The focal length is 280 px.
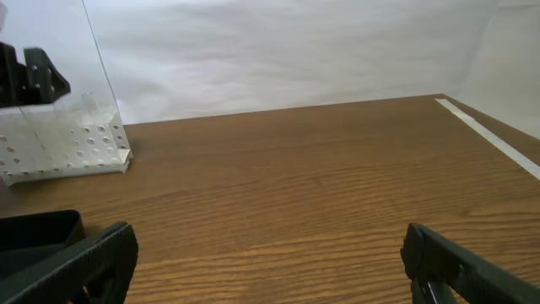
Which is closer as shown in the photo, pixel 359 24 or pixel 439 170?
pixel 439 170

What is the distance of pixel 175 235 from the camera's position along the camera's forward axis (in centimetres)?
32.9

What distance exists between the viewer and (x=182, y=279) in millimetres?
276

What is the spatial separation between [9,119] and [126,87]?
0.214 meters

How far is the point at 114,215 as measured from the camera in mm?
361

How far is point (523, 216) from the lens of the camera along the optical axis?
336mm

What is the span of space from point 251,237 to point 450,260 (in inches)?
10.54

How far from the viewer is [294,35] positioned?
564 mm

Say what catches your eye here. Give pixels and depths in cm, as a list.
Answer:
- narrow pale strip [488, 138]: 50.2 cm

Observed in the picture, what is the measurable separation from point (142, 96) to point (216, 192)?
321 millimetres

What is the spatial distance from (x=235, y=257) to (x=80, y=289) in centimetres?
24.1

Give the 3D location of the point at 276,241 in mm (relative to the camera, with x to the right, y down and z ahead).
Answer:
(7, 99, 316)

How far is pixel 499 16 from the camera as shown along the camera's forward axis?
596 mm

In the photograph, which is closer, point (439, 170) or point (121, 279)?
point (121, 279)

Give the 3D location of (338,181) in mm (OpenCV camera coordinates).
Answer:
(101, 40, 406)

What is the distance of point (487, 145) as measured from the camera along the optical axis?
18.85 inches

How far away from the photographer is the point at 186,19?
1.701 ft

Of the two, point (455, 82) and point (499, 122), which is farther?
point (455, 82)
